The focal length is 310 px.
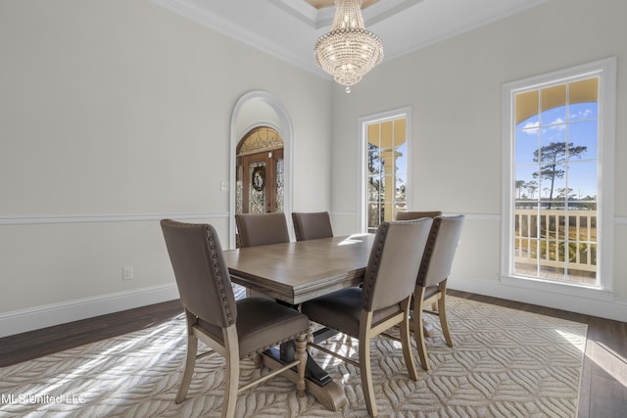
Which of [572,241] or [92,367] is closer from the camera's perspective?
[92,367]

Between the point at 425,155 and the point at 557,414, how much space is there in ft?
9.94

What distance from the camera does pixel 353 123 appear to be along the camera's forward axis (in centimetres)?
485

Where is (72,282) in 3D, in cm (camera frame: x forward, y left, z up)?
(268, 206, -63)

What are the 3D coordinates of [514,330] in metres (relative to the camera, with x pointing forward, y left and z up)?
(2.56, -1.64, -0.99)

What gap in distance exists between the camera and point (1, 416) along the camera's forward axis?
1.52m

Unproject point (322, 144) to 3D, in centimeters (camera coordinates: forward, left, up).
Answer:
(499, -15, 103)

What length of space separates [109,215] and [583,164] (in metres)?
4.53

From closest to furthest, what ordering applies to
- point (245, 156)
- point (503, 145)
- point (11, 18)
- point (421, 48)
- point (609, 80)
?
point (11, 18) → point (609, 80) → point (503, 145) → point (421, 48) → point (245, 156)

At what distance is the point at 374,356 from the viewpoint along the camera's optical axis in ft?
6.93

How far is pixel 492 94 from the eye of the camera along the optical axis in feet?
11.4

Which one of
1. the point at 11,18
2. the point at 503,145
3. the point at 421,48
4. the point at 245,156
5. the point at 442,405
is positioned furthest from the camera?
the point at 245,156

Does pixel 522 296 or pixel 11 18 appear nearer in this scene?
pixel 11 18

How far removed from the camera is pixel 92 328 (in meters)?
2.54

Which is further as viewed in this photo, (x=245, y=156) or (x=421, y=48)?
(x=245, y=156)

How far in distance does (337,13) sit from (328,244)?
6.80ft

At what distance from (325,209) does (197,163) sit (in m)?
2.22

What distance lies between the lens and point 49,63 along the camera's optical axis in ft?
8.39

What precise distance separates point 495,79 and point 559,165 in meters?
1.14

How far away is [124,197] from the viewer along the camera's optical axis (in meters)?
2.97

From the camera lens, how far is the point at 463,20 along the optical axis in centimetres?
358

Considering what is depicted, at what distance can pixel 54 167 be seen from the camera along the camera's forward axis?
2.58 meters

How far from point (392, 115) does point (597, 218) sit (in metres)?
2.54
